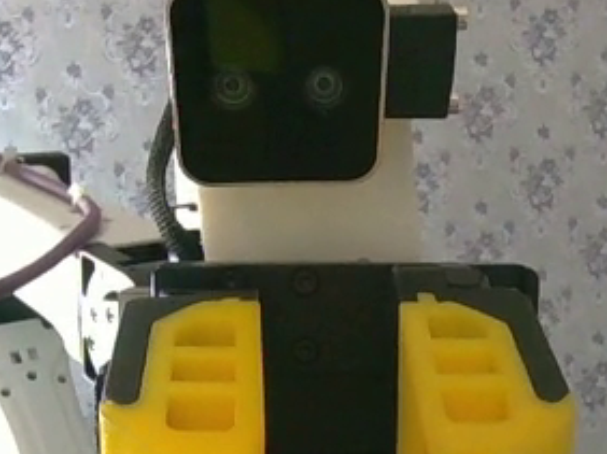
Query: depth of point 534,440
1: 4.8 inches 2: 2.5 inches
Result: 1
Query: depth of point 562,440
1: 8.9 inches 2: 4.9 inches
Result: 2
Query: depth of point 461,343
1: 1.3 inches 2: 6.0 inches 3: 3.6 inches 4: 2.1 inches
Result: 2
